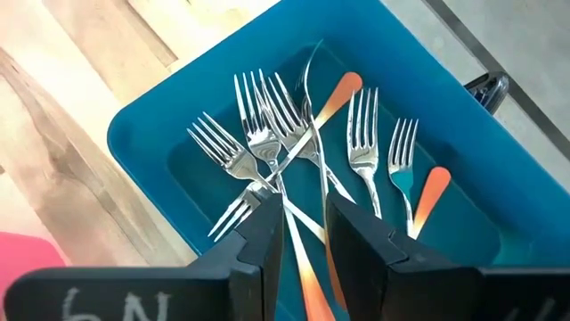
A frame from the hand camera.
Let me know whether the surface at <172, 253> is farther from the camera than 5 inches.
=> Yep.
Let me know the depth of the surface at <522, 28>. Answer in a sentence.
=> The depth is 51.8 inches.
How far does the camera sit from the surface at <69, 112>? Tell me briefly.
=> Roughly 8.6 inches from the viewpoint.
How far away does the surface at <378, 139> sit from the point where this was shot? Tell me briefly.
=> 9.3 inches.
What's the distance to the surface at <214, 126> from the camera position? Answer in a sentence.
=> It's roughly 8.7 inches from the lens.
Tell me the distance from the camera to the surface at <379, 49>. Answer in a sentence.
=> The camera is 8.3 inches from the surface at <379, 49>.
